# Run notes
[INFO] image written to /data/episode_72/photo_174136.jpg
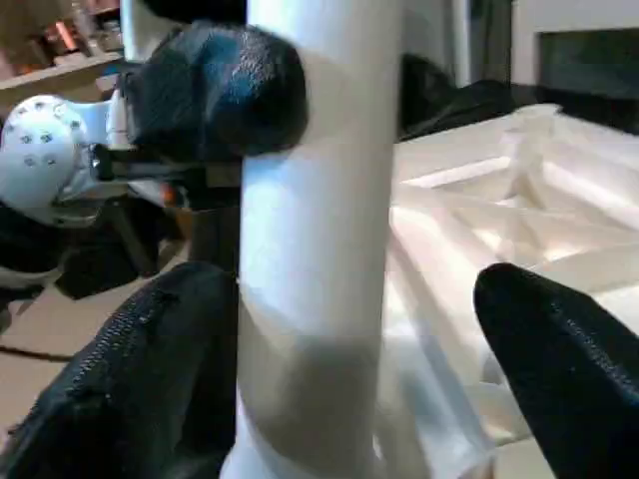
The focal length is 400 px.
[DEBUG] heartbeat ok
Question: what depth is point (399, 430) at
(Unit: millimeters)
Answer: 217 mm

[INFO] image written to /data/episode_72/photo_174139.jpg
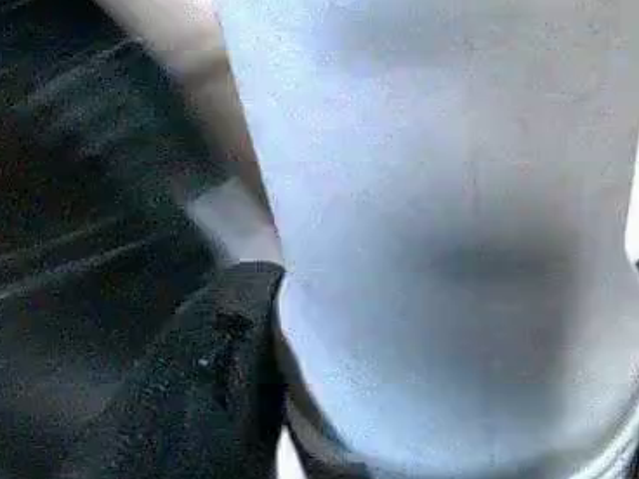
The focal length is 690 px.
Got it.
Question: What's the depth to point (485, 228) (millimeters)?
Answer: 61 mm

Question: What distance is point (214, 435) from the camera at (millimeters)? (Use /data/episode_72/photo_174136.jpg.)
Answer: 259 mm

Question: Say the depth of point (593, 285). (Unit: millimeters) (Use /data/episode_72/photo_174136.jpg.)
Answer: 289 mm

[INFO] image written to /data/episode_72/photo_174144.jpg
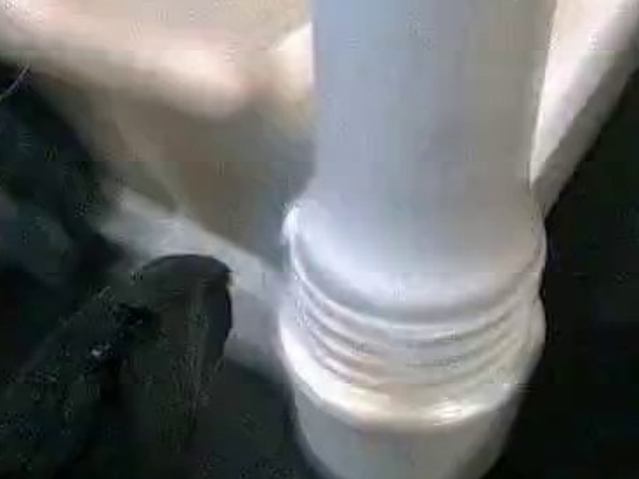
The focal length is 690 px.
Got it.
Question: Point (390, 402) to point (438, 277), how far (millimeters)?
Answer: 30 mm

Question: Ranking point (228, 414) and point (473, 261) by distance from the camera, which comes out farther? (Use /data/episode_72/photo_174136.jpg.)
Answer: Point (473, 261)

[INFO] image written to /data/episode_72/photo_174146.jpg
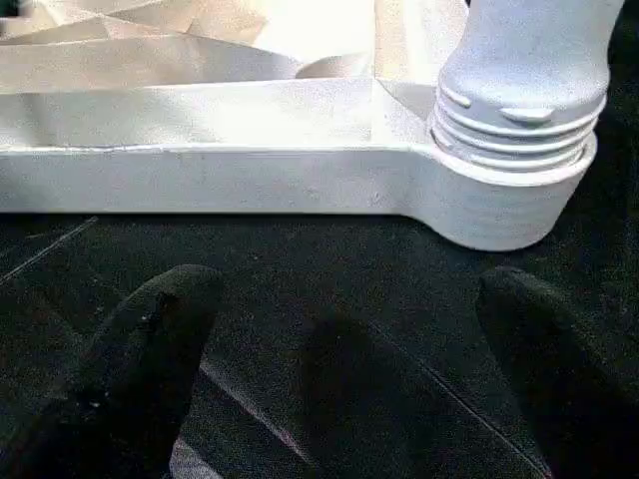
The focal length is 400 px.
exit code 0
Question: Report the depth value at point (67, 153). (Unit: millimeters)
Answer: 181 mm

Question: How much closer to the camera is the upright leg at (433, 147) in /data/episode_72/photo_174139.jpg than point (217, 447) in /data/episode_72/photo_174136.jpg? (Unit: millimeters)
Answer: 193 mm

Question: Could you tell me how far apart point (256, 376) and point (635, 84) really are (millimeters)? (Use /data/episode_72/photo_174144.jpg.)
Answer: 209 mm

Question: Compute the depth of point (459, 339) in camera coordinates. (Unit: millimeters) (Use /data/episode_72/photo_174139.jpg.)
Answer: 69 mm

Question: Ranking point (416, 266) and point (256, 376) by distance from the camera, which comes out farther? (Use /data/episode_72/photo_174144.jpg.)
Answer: Point (256, 376)

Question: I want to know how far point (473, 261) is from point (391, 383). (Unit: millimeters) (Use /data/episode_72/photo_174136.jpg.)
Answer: 153 mm

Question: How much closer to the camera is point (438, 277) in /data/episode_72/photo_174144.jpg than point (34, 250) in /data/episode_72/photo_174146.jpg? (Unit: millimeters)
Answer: 80 mm

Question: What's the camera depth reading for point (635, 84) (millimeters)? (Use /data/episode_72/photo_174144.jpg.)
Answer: 283 mm

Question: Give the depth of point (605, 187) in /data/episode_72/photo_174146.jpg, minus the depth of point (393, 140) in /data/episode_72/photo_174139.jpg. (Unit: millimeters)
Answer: 125 mm

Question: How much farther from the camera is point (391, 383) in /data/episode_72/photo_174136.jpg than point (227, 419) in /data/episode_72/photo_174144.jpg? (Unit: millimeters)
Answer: 69 mm

